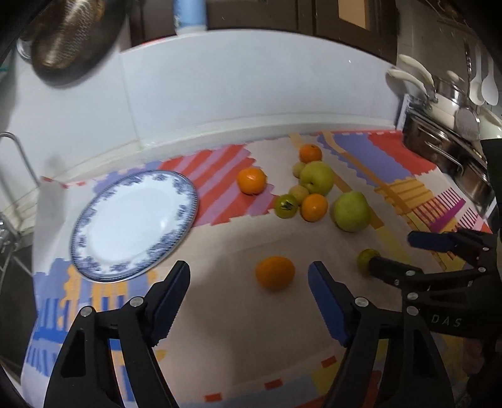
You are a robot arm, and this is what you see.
1. How wide should I open the fingers to get around the small green fruit at (286, 204)?
0.029 metres.
2. What is the depth value of the plate at (131, 225)?
0.231 metres.
3. How far is the small green fruit at (286, 204) away from the plate at (131, 225)?
0.208 metres.
